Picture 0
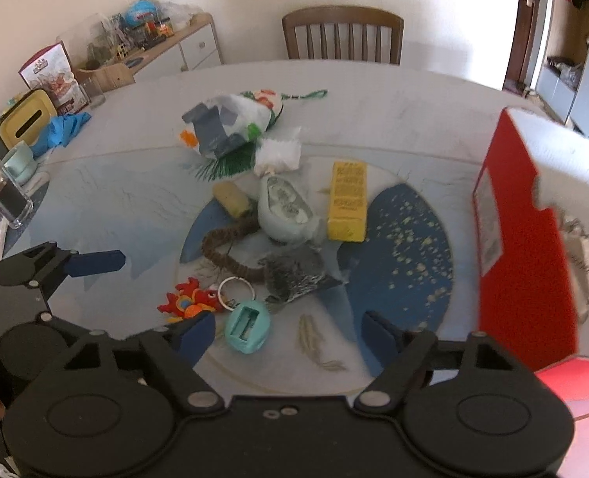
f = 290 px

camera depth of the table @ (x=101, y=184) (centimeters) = 35.0
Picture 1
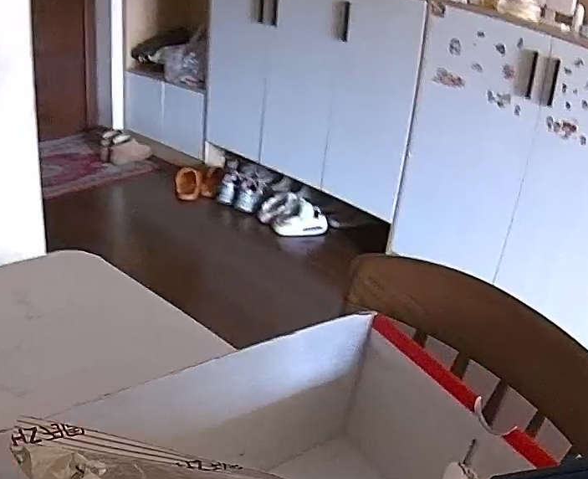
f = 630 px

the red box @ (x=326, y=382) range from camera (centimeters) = 40.1
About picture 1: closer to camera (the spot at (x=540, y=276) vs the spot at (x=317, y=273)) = spot at (x=540, y=276)
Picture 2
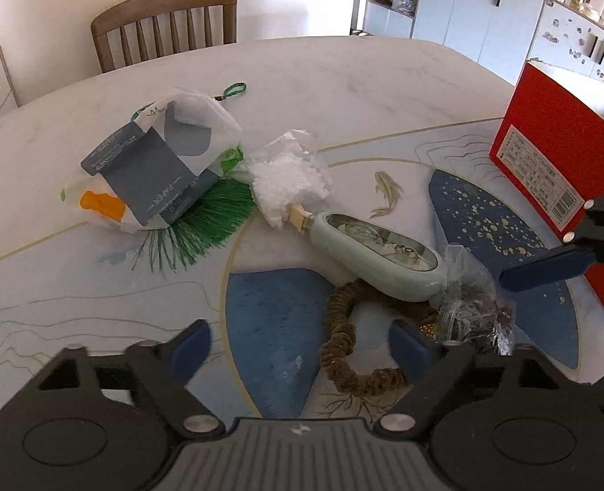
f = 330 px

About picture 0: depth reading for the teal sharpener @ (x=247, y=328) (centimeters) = 19.4
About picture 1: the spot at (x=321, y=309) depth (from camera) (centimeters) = 204.4
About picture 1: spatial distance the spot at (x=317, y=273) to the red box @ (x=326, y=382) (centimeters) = 185.1
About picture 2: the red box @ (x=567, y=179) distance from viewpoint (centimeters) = 20.6
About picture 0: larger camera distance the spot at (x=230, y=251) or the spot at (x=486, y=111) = spot at (x=486, y=111)
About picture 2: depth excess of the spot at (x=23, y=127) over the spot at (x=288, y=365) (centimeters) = 13.3
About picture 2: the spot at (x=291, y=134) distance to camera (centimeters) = 23.2
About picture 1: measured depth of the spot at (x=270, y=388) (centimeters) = 36.8
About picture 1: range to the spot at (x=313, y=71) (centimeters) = 227.3
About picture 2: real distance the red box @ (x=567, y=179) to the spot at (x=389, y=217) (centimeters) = 16.2
